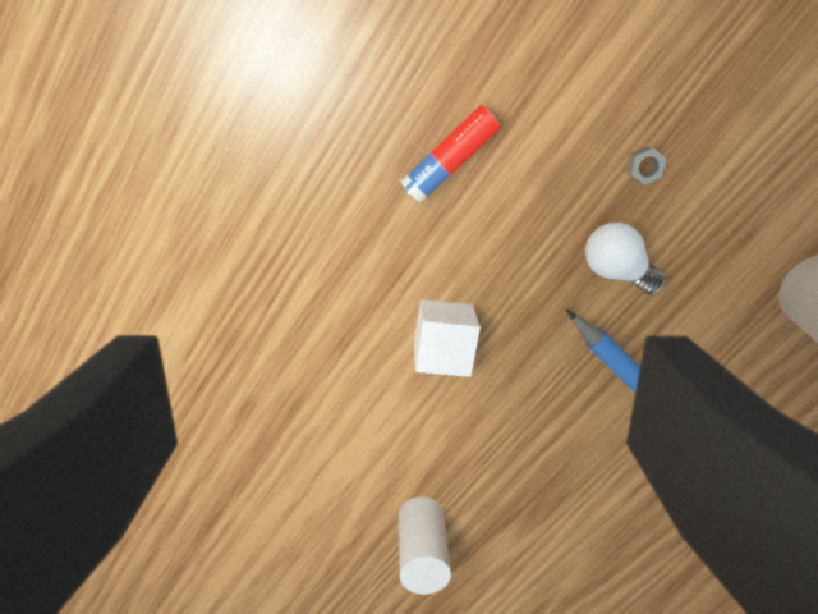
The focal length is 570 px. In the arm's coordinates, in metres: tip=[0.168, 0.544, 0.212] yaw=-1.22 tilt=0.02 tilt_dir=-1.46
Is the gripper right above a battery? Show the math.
Battery: at (451, 154)
Spot straight below the gripper: (393, 157)
Gap right in the picture ≈ 0.035 m
Gap up in the picture ≈ 0.005 m
Picture right, in the arm's axes = (cos(yaw), sin(yaw)) = (cos(-1.22), sin(-1.22)) = (0.344, -0.939)
Picture up, in the arm's axes = (-sin(yaw), cos(yaw)) = (0.939, 0.344)
Move = gap right × picture right + gap up × picture up = 0.035 × (0.344, -0.939) + 0.005 × (0.939, 0.344) = (0.017, -0.031) m
Target = tip + move = (0.168, 0.544) + (0.017, -0.031) = (0.185, 0.513) m
Length of the move = √(0.017² + (-0.031)²) = 0.035 m
Lined up (within 0.02 m)? 0.035 ≥ 0.02, so no
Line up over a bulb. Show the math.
Bulb: at (623, 257)
Spot straight below the gripper: (393, 157)
Gap right in the picture ≈ 0.138 m
Gap up in the picture ≈ -0.053 m
Picture right, in the arm's axes = (cos(yaw), sin(yaw)) = (cos(-1.22), sin(-1.22)) = (0.344, -0.939)
Picture up, in the arm's axes = (-sin(yaw), cos(yaw)) = (0.939, 0.344)
Move = gap right × picture right + gap up × picture up = 0.138 × (0.344, -0.939) + (-0.053) × (0.939, 0.344) = (-0.002, -0.148) m
Target = tip + move = (0.168, 0.544) + (-0.002, -0.148) = (0.166, 0.396) m
Length of the move = √((-0.002)² + (-0.148)²) = 0.148 m
Lined up to begin with (within 0.02 m)? 0.148 ≥ 0.02, so no
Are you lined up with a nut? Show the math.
Nut: at (652, 172)
Spot straight below the gripper: (393, 157)
Gap right in the picture ≈ 0.161 m
Gap up in the picture ≈ -0.008 m
Picture right, in the arm's axes = (cos(yaw), sin(yaw)) = (cos(-1.22), sin(-1.22)) = (0.344, -0.939)
Picture up, in the arm's axes = (-sin(yaw), cos(yaw)) = (0.939, 0.344)
Move = gap right × picture right + gap up × picture up = 0.161 × (0.344, -0.939) + (-0.008) × (0.939, 0.344) = (0.048, -0.154) m
Target = tip + move = (0.168, 0.544) + (0.048, -0.154) = (0.216, 0.390) m
Length of the move = √(0.048² + (-0.154)²) = 0.161 m
Lined up (within 0.02 m)? 0.161 ≥ 0.02, so no
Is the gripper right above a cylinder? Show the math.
Cylinder: at (423, 546)
Spot straight below the gripper: (393, 157)
Gap right in the picture ≈ 0.020 m
Gap up in the picture ≈ -0.265 m
Picture right, in the arm's axes = (cos(yaw), sin(yaw)) = (cos(-1.22), sin(-1.22)) = (0.344, -0.939)
Picture up, in the arm's axes = (-sin(yaw), cos(yaw)) = (0.939, 0.344)
Move = gap right × picture right + gap up × picture up = 0.020 × (0.344, -0.939) + (-0.265) × (0.939, 0.344) = (-0.242, -0.110) m
Target = tip + move = (0.168, 0.544) + (-0.242, -0.110) = (-0.074, 0.434) m
Length of the move = √((-0.242)² + (-0.110)²) = 0.266 m
Lined up (within 0.02 m)? 0.266 ≥ 0.02, so no
